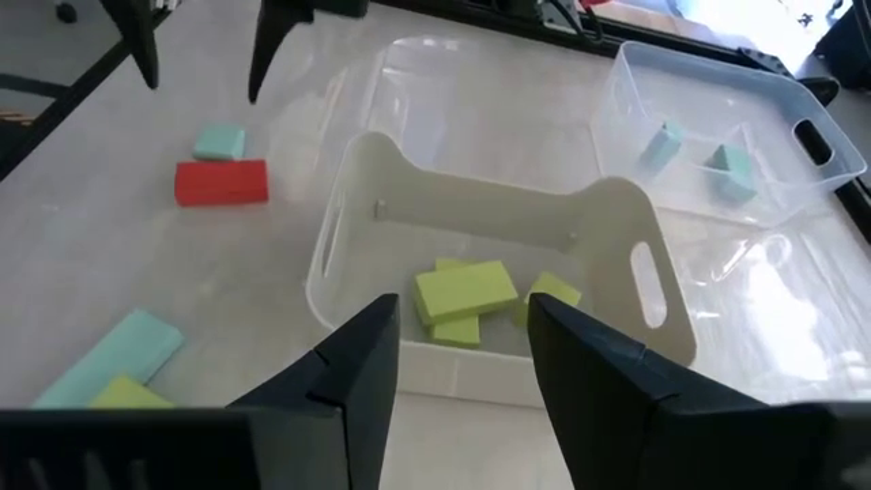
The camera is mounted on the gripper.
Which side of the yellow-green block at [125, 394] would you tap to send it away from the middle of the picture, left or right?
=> Right
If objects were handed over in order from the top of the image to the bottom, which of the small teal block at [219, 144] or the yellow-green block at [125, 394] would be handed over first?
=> The small teal block
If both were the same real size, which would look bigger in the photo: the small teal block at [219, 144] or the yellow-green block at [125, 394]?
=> The yellow-green block
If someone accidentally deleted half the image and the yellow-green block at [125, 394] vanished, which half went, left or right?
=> Left
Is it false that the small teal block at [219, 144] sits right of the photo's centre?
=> Yes
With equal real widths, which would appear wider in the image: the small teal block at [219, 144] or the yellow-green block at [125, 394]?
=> The yellow-green block
